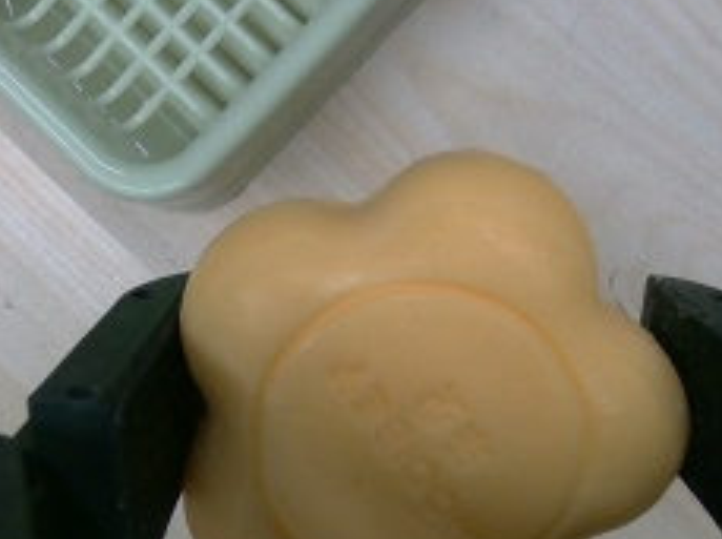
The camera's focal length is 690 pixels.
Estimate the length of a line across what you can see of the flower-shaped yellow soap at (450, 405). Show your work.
True size ≈ 6.0 cm
Edge pixels: (187, 485), (655, 344)
Apparent size = √((655 − 187)² + (485 − 344)²) = 489 px
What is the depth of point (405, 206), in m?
0.08
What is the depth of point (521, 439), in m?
0.07
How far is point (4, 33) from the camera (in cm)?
15.6
